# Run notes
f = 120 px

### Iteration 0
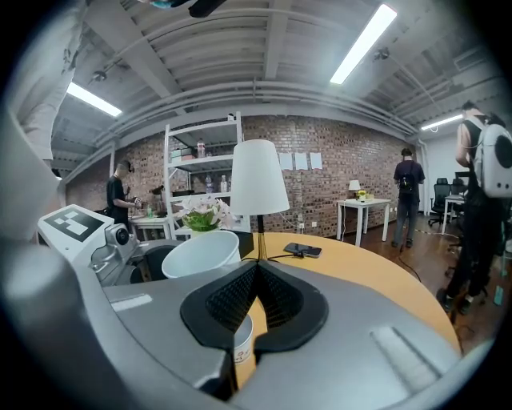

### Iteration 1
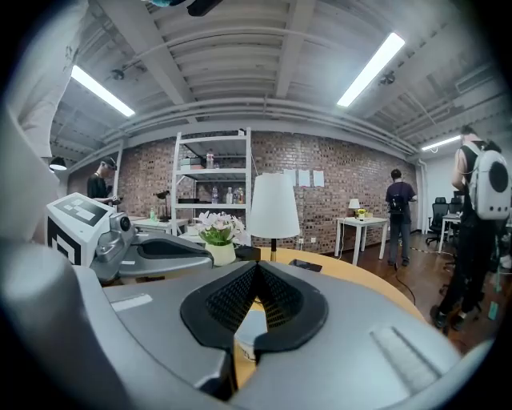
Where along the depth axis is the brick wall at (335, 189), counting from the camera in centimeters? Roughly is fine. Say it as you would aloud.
Two hundred three centimetres.

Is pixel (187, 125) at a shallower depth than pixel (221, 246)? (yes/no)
No.

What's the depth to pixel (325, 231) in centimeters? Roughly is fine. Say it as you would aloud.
Two hundred one centimetres.

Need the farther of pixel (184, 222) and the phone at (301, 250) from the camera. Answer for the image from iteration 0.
The phone at (301, 250).

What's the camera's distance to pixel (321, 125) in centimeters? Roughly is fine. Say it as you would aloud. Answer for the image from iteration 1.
Two hundred three centimetres.

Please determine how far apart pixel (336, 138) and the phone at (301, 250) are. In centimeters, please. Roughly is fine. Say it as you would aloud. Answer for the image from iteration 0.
Two hundred thirty-nine centimetres.

